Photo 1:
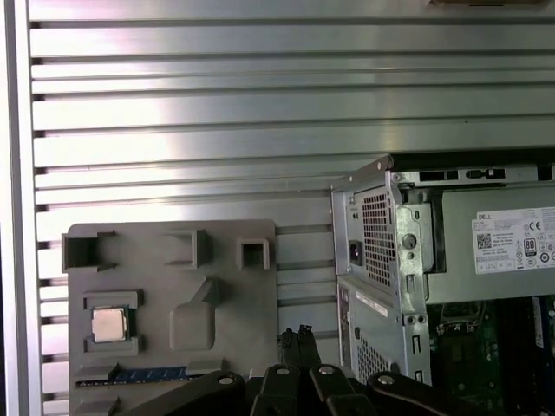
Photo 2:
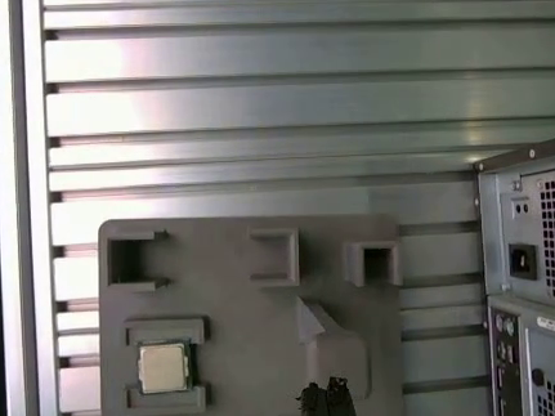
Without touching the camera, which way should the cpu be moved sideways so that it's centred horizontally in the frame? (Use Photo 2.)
right
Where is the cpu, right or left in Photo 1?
left
